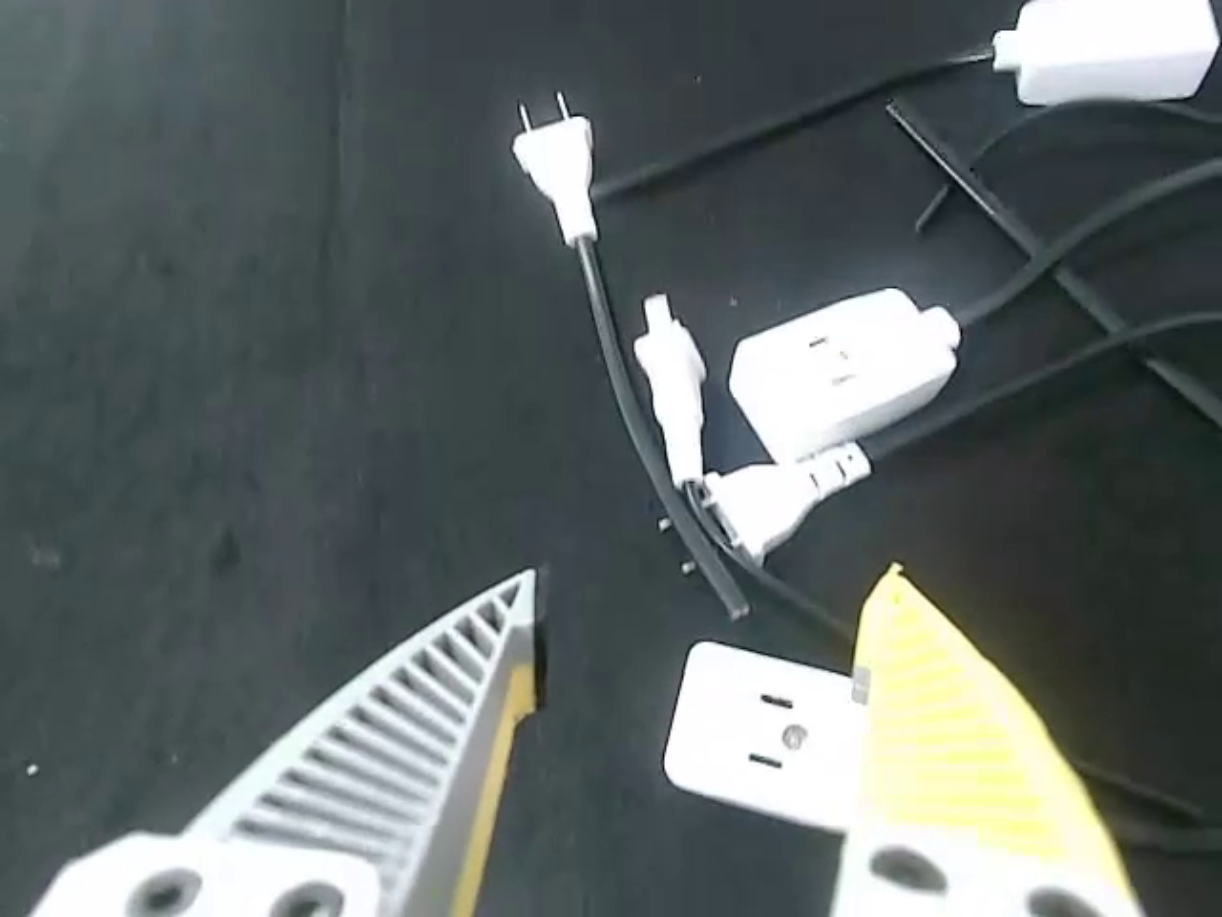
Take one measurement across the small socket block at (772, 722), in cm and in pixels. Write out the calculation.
True span ≈ 2.9 cm
Edge pixels: (751, 809), (788, 662)
Apparent span = √((788 − 751)² + (809 − 662)²) = 152 px
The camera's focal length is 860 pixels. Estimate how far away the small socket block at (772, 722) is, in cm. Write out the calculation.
Depth = focal length × true span / apparent span = 860 × 2.9 / 152 = 16.4 cm
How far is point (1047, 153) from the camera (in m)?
0.246
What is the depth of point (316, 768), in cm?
8.7
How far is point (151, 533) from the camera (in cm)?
22.2
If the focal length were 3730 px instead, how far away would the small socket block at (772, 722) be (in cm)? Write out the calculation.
Depth = focal length × true span / apparent span = 3730 × 2.9 / 152 = 71.2 cm
